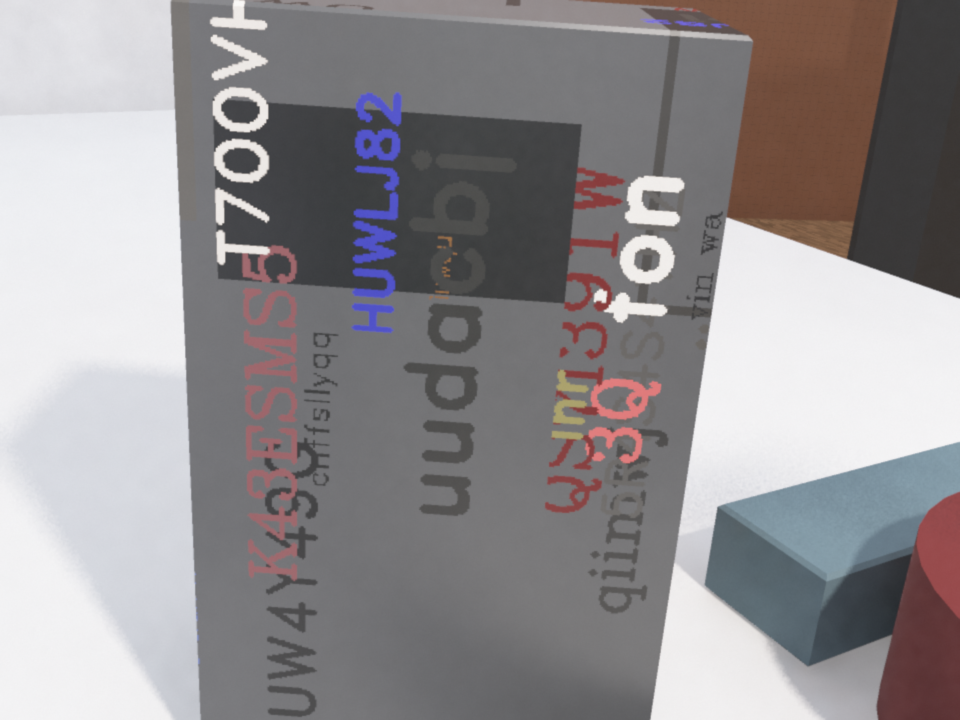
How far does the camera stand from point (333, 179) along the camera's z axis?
0.193 meters

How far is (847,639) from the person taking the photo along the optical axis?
0.293 metres

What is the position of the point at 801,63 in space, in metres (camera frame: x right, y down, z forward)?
(1.040, -0.959, 3.518)

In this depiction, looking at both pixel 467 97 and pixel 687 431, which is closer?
pixel 467 97

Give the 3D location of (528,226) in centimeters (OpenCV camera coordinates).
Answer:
(0.9, -2.4, 19.5)

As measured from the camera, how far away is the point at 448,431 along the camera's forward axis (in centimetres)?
21.1

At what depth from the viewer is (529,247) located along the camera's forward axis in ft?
0.644

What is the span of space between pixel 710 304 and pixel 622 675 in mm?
84

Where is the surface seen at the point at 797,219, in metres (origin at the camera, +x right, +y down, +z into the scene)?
(1.087, -0.481, 3.722)

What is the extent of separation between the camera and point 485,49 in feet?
0.603

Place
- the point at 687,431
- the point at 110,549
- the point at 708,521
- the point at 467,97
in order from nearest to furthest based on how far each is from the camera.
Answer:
1. the point at 467,97
2. the point at 687,431
3. the point at 110,549
4. the point at 708,521

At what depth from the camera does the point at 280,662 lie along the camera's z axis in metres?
0.232

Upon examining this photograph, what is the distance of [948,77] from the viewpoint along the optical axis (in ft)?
4.111

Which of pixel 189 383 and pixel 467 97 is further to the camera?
pixel 189 383

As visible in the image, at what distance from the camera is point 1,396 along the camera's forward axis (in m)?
0.413

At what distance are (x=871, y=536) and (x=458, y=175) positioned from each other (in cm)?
17.4

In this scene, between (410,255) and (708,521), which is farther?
(708,521)

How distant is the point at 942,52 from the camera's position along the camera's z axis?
125.5cm

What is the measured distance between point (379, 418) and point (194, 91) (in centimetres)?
6.9

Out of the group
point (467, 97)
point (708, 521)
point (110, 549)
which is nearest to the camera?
point (467, 97)

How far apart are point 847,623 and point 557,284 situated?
15.0 cm

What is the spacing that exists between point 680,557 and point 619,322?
15.6 centimetres

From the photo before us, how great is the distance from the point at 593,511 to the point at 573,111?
0.079 meters
